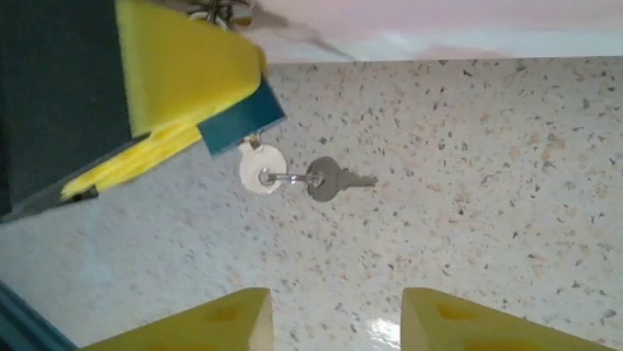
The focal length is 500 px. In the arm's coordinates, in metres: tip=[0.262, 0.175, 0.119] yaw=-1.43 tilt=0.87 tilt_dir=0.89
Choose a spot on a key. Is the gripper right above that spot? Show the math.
Key: pixel (336, 178)
Where the gripper would land: (527, 254)
Offset right in the picture ≈ -0.087 m
Offset up in the picture ≈ 0.029 m
Picture right, in the arm's axes = (cos(yaw), sin(yaw)) = (cos(-1.43), sin(-1.43)) = (0.140, -0.990)
Picture up, in the arm's axes = (-sin(yaw), cos(yaw)) = (0.990, 0.140)
Move = offset right × picture right + offset up × picture up = -0.087 × (0.140, -0.990) + 0.029 × (0.990, 0.140) = (0.017, 0.090) m
Target = tip + move = (0.262, 0.175) + (0.017, 0.090) = (0.279, 0.265) m
Distance to move = √(0.017² + 0.090²) = 0.092 m
Lined up (within 0.02 m)? 0.092 ≥ 0.02, so no
